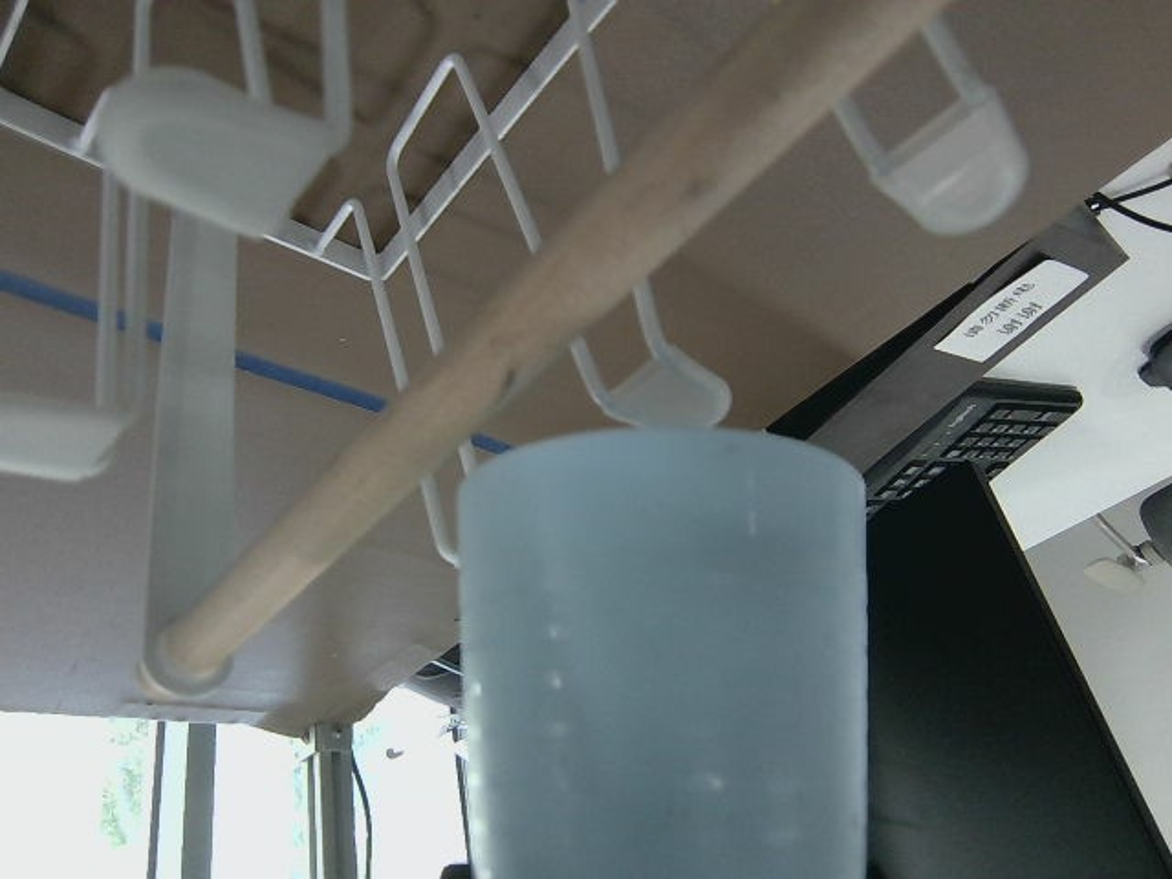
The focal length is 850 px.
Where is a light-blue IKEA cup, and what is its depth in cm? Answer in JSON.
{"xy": [665, 581], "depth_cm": 10.3}
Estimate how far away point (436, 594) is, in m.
0.566
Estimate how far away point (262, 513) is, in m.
0.448
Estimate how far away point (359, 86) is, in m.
0.268
